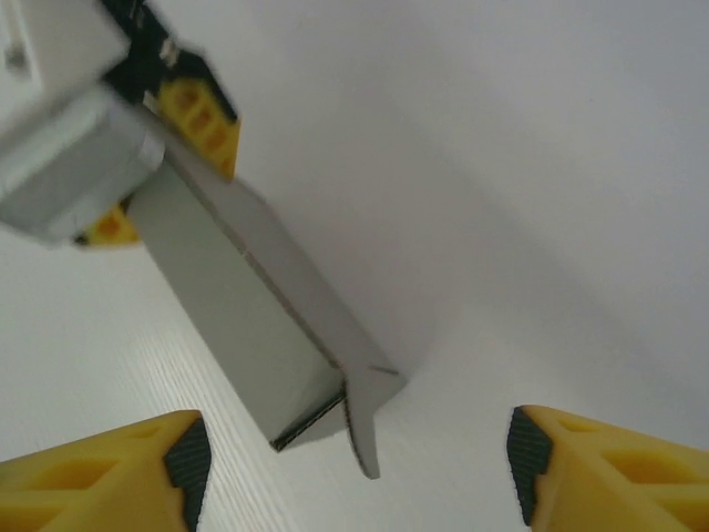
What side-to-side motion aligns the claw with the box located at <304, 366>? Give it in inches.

0.7 left

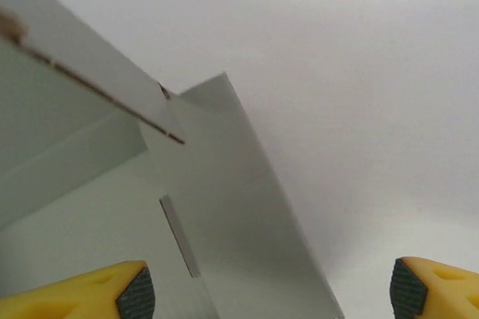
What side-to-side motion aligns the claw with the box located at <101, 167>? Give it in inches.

3.2 left

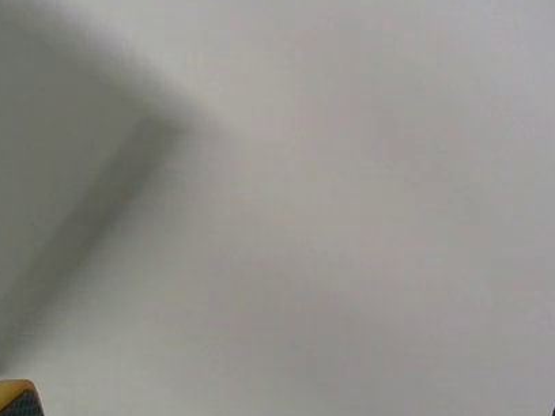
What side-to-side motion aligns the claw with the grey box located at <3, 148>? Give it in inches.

4.5 left

